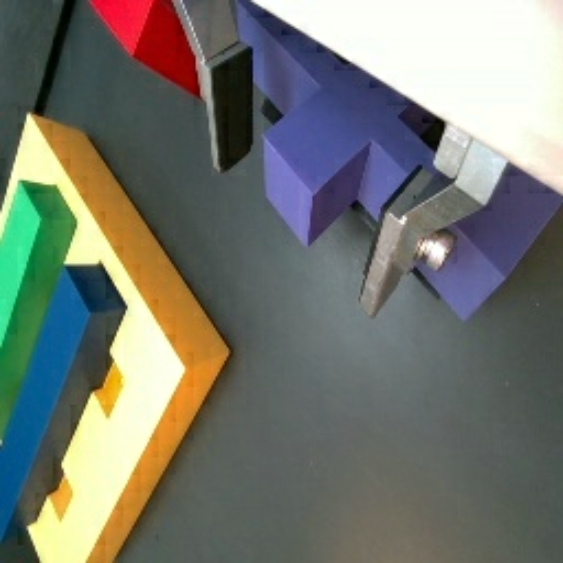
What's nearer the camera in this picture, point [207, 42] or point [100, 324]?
Point [207, 42]
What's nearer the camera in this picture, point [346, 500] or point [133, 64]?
Point [346, 500]
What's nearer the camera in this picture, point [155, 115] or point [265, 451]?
Point [265, 451]
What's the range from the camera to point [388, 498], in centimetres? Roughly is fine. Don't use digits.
Twenty-two centimetres
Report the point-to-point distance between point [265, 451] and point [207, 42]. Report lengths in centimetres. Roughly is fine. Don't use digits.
Twenty-one centimetres
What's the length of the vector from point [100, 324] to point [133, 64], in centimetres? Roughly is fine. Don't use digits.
Nineteen centimetres
